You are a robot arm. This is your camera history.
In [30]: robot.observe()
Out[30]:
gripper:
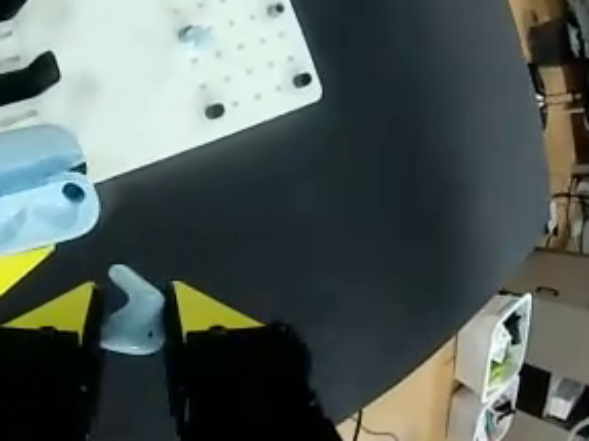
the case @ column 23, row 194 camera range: 125 mm
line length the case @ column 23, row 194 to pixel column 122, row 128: 160 mm
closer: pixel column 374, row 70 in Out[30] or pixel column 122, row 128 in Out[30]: Pixel column 122, row 128 in Out[30]
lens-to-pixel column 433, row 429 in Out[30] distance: 1676 mm
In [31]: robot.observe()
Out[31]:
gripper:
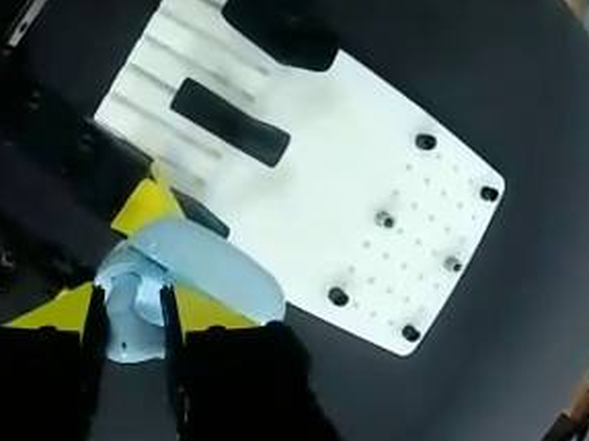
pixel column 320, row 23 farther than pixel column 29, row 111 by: 162 mm
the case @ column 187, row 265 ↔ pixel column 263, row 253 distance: 171 mm
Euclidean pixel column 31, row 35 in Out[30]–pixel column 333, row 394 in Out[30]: 415 mm
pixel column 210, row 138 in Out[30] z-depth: 305 mm
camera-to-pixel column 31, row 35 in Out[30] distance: 231 mm
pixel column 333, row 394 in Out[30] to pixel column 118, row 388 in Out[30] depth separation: 111 mm
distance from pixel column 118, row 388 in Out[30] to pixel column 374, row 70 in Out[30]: 350 mm
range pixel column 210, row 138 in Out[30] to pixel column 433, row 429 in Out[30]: 1831 mm
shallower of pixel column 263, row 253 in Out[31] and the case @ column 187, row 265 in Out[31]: The case @ column 187, row 265 in Out[31]
